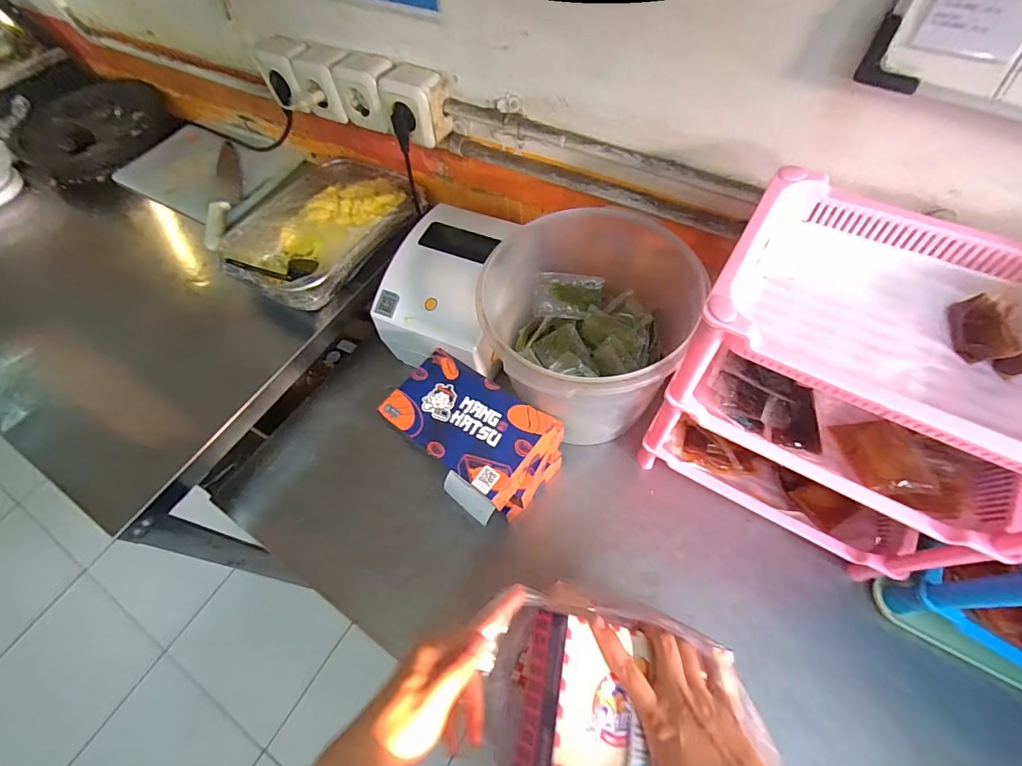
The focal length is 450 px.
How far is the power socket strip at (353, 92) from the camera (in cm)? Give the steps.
Endpoints: (257, 62), (449, 117)
Physical span ≈ 30.1 cm
Span in pixels = √((449 − 257)² + (117 − 62)²) = 200 px
Depth = focal length × physical span ÷ span in pixels = 450 × 30.1 ÷ 200 = 67.7 cm
